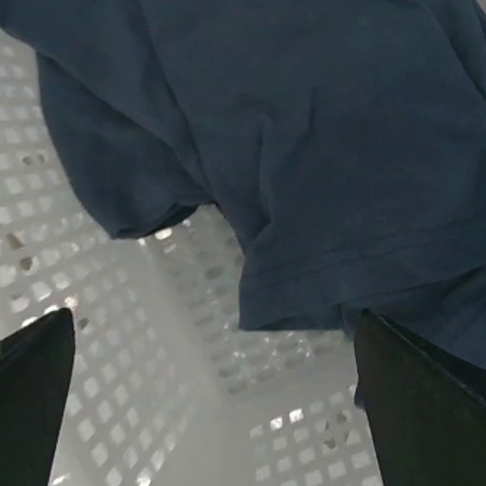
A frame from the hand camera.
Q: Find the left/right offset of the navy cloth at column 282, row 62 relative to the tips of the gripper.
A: 2.8 cm to the right
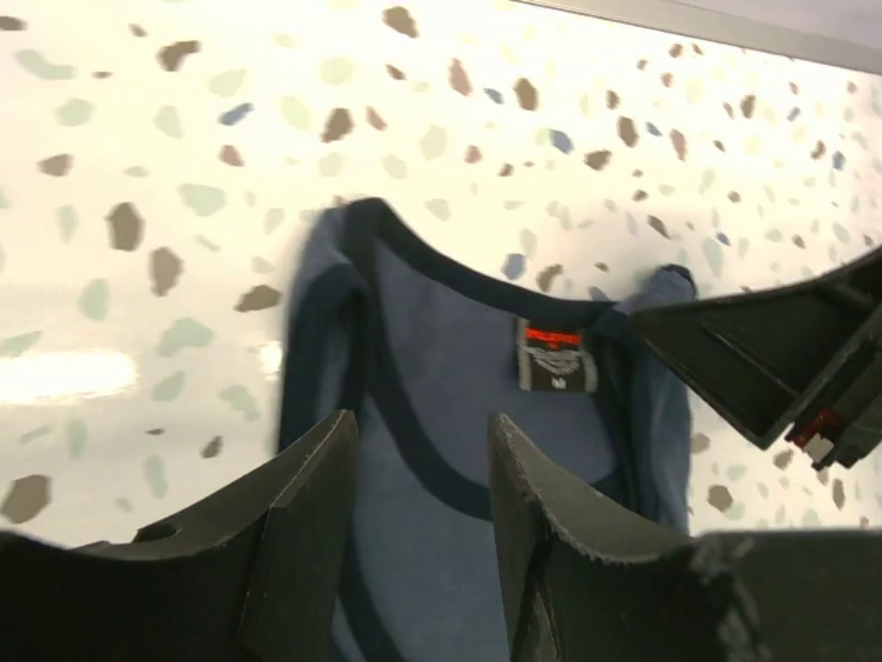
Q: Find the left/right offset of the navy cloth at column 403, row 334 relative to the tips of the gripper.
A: 1.4 cm to the left
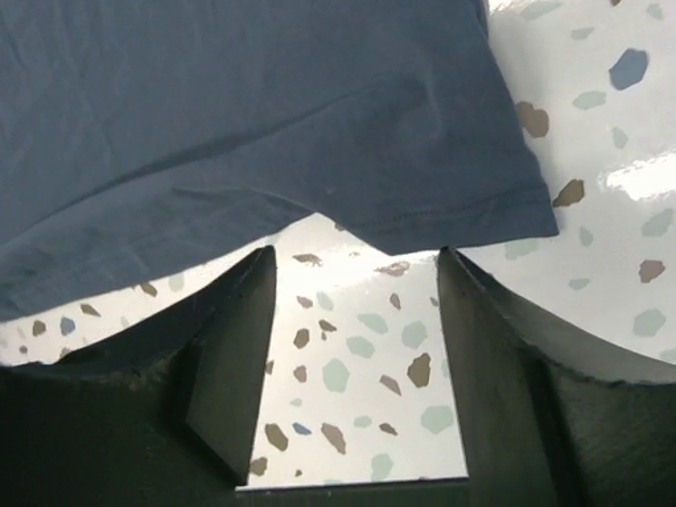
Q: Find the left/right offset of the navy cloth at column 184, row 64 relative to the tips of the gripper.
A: 9.2 cm to the left
